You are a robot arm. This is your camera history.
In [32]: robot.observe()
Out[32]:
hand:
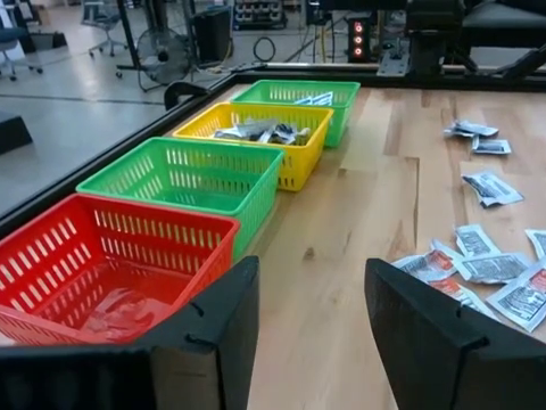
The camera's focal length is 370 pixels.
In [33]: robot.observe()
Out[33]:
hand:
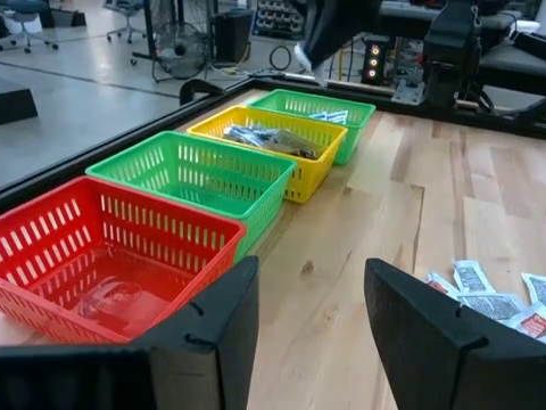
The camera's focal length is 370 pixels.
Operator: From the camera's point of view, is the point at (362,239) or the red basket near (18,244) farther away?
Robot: The point at (362,239) is further.
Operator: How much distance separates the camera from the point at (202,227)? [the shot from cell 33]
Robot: Close to 28.3 centimeters.
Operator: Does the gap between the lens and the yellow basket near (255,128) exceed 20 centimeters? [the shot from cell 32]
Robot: Yes
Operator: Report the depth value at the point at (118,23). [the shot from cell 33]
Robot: About 550.5 centimeters.
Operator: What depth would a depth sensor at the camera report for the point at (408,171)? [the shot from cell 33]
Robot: That's 50.3 centimeters.
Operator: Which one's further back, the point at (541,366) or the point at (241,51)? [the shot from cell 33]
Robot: The point at (241,51) lies farther out.
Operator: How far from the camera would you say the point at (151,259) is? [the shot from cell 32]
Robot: I'd say 31.7 centimeters.
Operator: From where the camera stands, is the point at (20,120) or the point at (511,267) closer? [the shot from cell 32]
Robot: That would be the point at (511,267).
